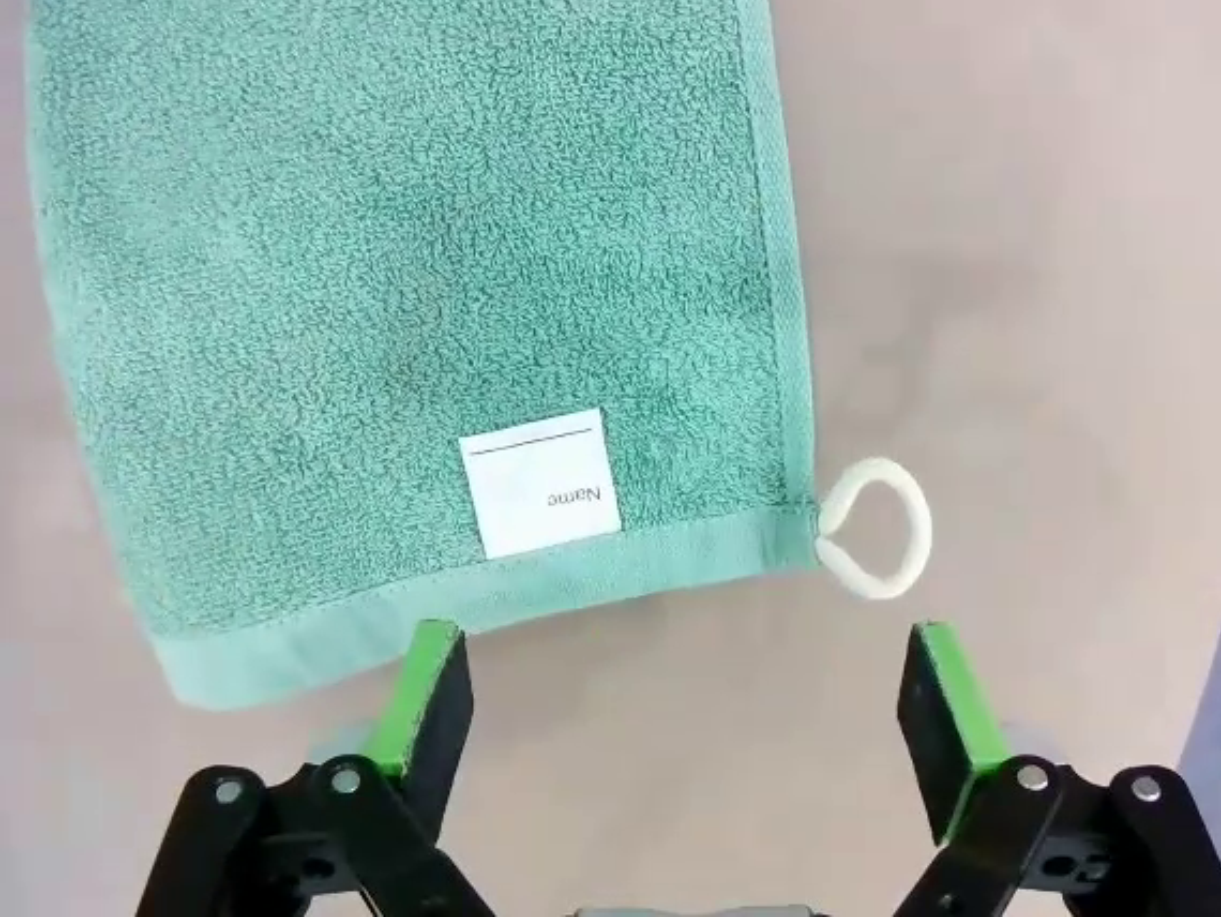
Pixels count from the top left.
[request] Checking: how far is the white name label at (538, 483) from my camera right now in centimetres? Return JSON.
[reply] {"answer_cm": 18}
[request] narrower than 8.2 cm, the white name label at (538, 483)? Return JSON.
[reply] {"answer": true}
